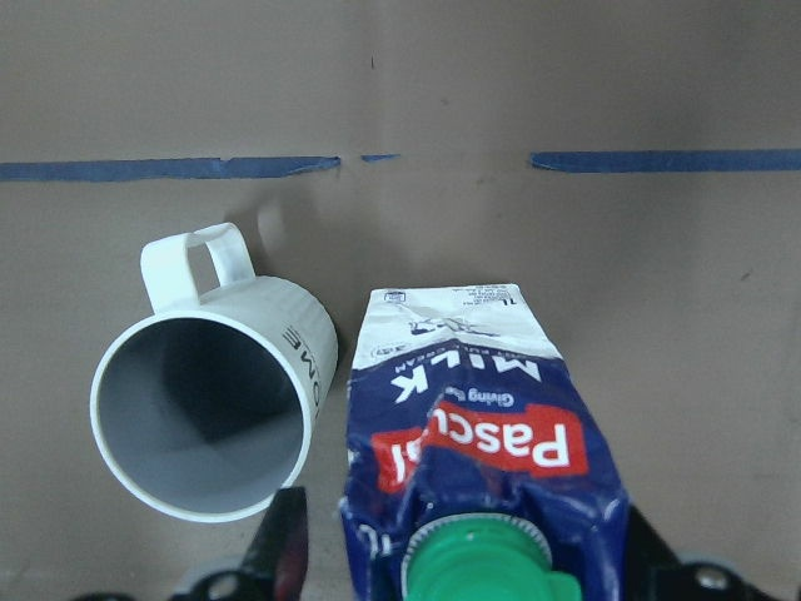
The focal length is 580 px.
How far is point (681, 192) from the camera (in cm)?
28.4
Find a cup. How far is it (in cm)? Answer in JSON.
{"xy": [209, 391], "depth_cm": 29.6}
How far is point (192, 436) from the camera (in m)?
0.26
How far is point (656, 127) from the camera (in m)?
0.28
